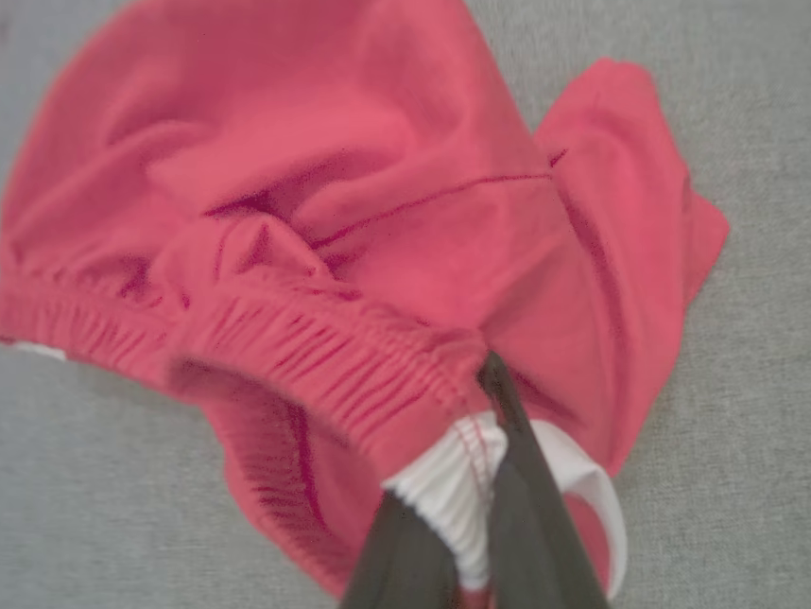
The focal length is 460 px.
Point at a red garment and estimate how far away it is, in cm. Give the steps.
Position in the image: (290, 199)
Endpoints: (94, 36), (633, 441)
Apparent span = sqrt((633 - 94)^2 + (441 - 36)^2) = 674 px
Actual span: about 19.4 cm
Depth = focal length * actual span / apparent span = 460 * 19.4 / 674 = 13.2 cm
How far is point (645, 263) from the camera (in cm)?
12.8
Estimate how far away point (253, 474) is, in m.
0.128
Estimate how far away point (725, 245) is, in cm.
15.7
